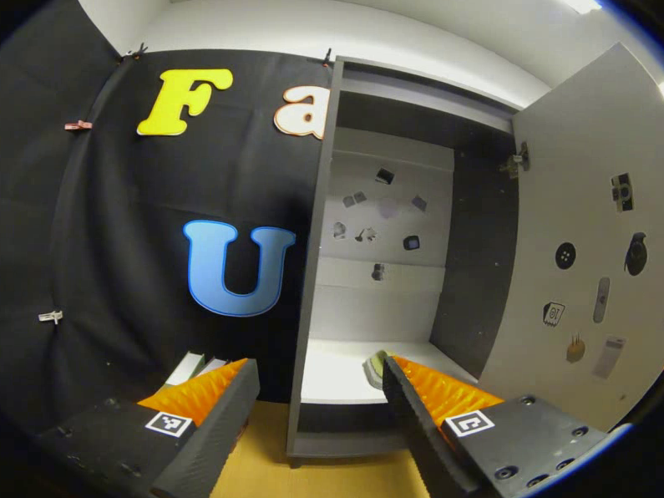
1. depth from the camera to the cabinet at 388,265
0.664 m
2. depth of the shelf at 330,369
0.487 m
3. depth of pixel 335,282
0.648 m
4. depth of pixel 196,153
0.675 m
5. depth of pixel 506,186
0.451 m
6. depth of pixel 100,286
0.593 m
